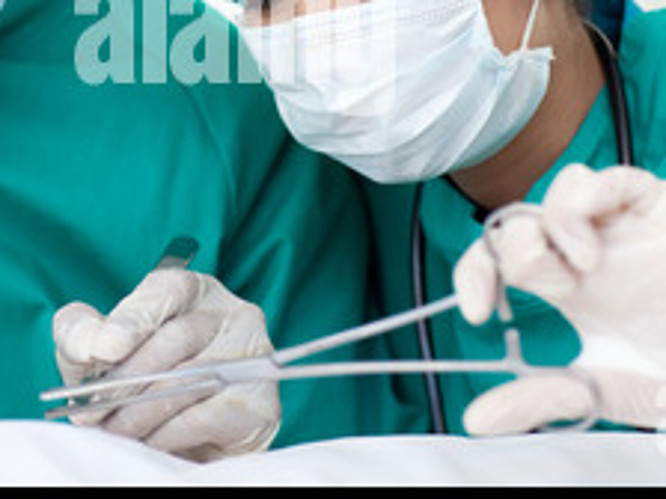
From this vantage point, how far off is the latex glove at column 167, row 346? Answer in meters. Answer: 1.16
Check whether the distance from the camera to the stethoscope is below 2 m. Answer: Yes
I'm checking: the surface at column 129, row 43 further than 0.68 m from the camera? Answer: Yes
